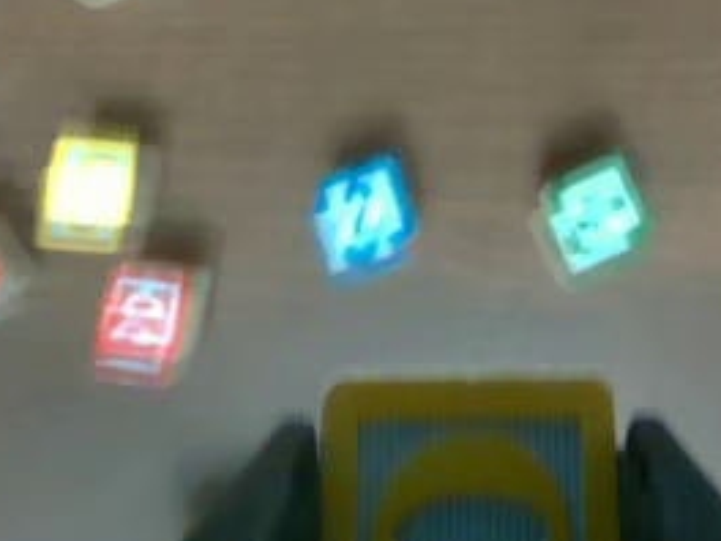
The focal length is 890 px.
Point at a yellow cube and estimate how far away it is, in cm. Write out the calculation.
Location: (91, 206)
Edge pixels: (45, 185), (137, 195)
Apparent size = sqrt((137 - 45)**2 + (195 - 185)**2) = 93 px
Real size ~ 3.4 cm
Depth = focal length * real size / apparent size = 890 * 3.4 / 93 = 32.5 cm
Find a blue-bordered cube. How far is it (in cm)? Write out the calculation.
Location: (364, 214)
Edge pixels: (317, 235), (412, 203)
Apparent size = sqrt((412 - 317)**2 + (235 - 203)**2) = 100 px
Real size ~ 3.6 cm
Depth = focal length * real size / apparent size = 890 * 3.6 / 100 = 32.0 cm
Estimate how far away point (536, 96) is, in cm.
34.6
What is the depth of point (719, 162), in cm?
34.5
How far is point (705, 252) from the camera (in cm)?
34.3
